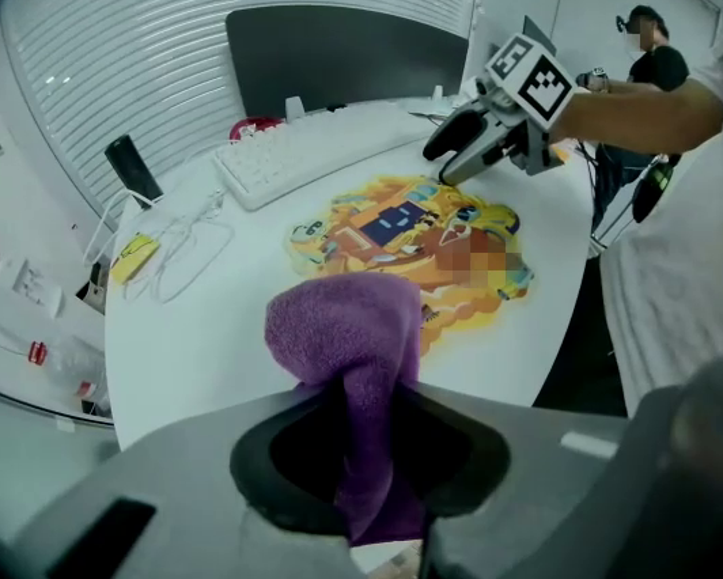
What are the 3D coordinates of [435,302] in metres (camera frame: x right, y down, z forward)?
(0.055, 0.010, 0.147)

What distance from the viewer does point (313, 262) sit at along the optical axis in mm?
167

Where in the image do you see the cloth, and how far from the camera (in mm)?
[345, 333], 94 mm

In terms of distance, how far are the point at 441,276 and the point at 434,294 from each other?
1.9 centimetres

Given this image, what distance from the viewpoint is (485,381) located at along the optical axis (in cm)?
11.8

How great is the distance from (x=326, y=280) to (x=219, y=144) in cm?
47.0

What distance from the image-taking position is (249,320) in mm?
142

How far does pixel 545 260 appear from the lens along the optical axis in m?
0.170

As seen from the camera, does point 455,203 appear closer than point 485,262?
No

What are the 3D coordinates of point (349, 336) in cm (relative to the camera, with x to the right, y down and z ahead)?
(-0.5, 2.2, 9.3)

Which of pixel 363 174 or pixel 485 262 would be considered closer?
pixel 485 262

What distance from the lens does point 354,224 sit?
19.0 cm

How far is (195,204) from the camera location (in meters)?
0.219

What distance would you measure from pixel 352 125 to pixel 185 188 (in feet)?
0.918

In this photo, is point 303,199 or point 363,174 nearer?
point 303,199

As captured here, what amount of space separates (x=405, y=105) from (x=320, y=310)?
0.633 m

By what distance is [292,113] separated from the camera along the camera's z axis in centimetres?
34.9

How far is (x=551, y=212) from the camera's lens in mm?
216
